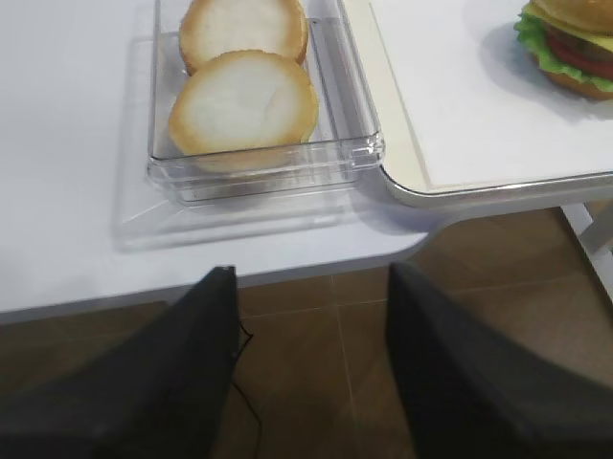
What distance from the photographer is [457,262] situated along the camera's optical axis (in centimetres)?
128.7

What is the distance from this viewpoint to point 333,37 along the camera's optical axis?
1.283 ft

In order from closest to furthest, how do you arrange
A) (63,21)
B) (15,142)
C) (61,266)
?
(61,266)
(15,142)
(63,21)

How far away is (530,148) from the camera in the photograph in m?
0.326

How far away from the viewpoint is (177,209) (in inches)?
11.92

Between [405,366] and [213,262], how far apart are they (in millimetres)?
196

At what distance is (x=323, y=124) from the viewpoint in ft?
1.116

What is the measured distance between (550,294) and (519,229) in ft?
0.643

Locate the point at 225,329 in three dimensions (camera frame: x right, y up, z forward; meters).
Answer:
(-0.018, -0.027, 0.105)

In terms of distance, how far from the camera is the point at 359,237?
0.292 meters

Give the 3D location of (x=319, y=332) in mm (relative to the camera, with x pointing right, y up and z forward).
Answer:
(29, -316, 1189)

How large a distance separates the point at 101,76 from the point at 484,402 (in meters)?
0.381

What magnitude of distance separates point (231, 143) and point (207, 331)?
20.8cm

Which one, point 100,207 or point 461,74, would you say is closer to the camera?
point 100,207

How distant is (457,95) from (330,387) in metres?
0.918

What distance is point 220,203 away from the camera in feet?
0.998

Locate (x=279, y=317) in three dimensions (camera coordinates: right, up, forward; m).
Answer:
(-0.074, -0.285, 1.212)

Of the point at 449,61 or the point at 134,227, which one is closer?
the point at 134,227

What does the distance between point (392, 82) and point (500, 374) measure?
0.322 m

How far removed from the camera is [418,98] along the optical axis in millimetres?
354

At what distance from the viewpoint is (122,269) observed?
0.280 metres

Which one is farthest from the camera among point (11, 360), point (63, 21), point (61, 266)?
point (11, 360)
